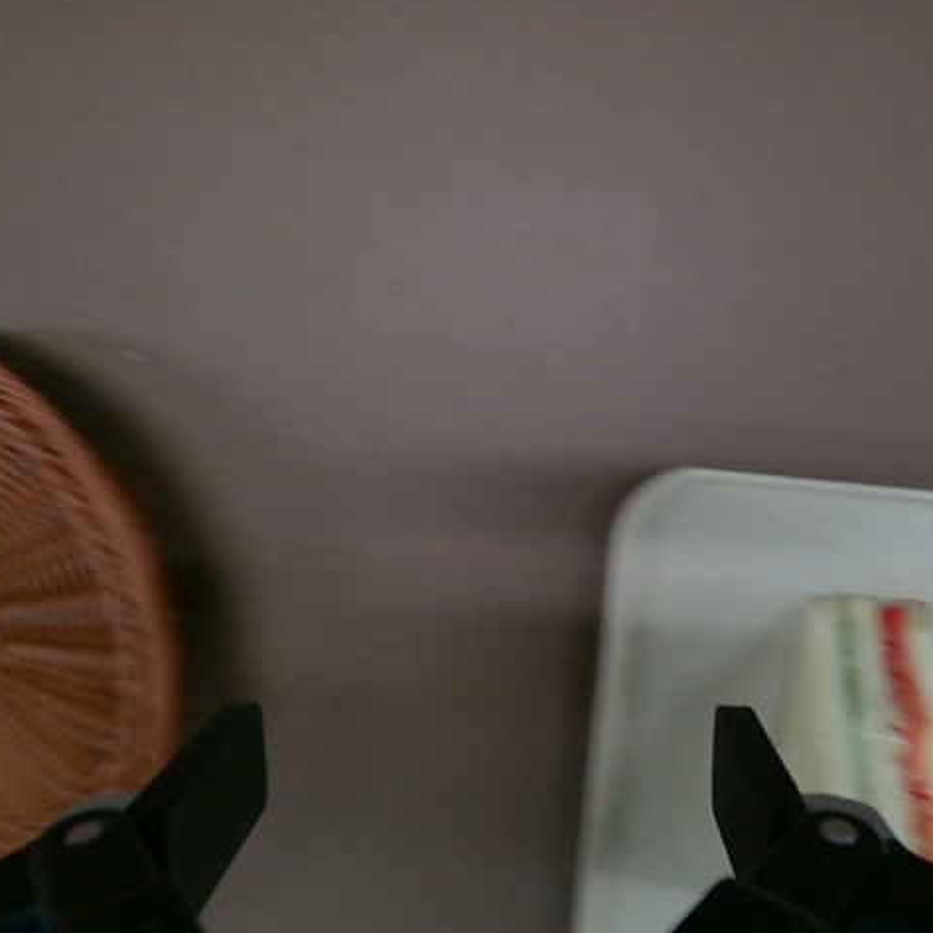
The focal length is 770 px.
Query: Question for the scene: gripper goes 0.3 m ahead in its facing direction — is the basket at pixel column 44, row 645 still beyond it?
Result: nope
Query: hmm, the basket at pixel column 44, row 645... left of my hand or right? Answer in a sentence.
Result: Compared with the jaws, the basket at pixel column 44, row 645 is off to the left.
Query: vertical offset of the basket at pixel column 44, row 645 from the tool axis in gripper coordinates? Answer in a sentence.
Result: For the arm to point straight at the basket at pixel column 44, row 645, its up/down shift in the tool frame is 0.056 m down.
